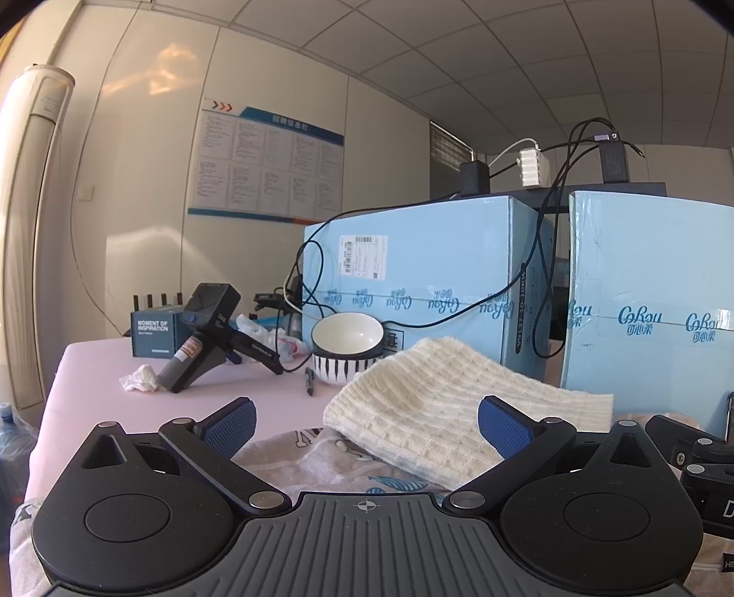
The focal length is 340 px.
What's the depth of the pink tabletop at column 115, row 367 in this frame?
Approximately 48.8 centimetres.
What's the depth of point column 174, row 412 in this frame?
Approximately 35.8 centimetres.
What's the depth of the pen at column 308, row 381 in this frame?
Approximately 50.8 centimetres.
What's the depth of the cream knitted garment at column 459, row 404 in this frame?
Approximately 29.5 centimetres.
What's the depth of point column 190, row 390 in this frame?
Approximately 44.0 centimetres.
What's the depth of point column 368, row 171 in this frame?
Approximately 266.4 centimetres.
